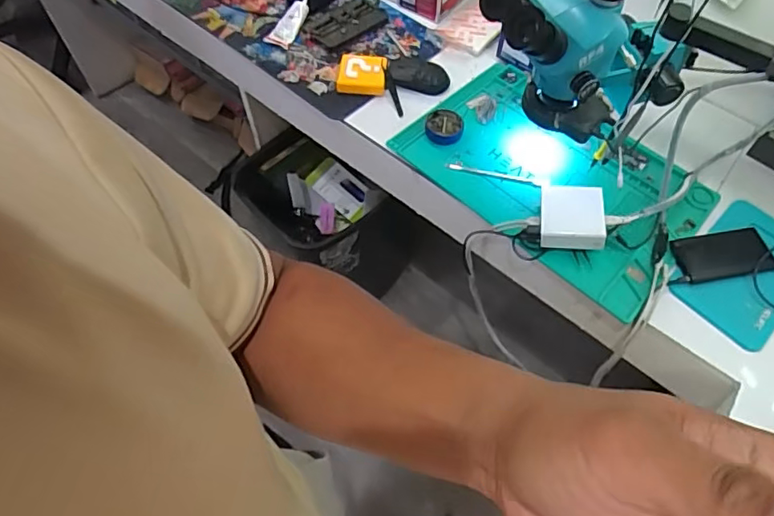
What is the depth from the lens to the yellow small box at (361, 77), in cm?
95.9
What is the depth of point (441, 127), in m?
0.895
